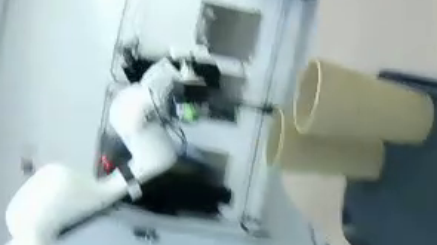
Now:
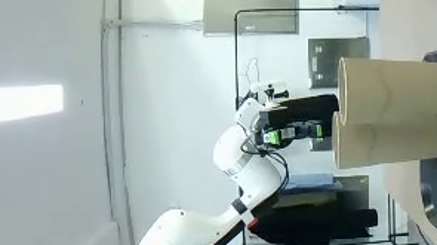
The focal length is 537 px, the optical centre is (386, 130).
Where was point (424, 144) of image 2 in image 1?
[360, 164]
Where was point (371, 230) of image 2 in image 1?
[222, 209]
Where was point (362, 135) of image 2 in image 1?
[305, 142]
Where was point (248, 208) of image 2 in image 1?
[136, 179]
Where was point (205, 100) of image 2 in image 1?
[86, 37]
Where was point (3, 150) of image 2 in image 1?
out of view
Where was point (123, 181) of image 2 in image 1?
out of view
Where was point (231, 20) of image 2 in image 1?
out of view
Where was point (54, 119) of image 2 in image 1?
out of view
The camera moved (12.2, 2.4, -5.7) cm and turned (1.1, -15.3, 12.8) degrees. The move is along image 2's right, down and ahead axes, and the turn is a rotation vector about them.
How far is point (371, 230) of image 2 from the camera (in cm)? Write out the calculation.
Match in image 1: (222, 209)
Lens distortion: too large to triangulate
Depth ≈ 445.7 cm
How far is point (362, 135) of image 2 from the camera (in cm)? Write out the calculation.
Match in image 1: (305, 142)
Lens distortion: small
Corrected for the turn = (305, 142) rotated by (-1.1, 15.3, -12.8) degrees = (454, 154)
Parallax in x = 454 - 362 = 92 px
Pixels from centre = 454 - 386 = 68 px
Depth = (focal length · move right - pixels from centre · move ahead) / parallax = (537 · 12.2 - 68 · (-5.7)) / 92 = (6551.4 - (-387.6)) / 92 = 6939 / 92 = 75.4 cm
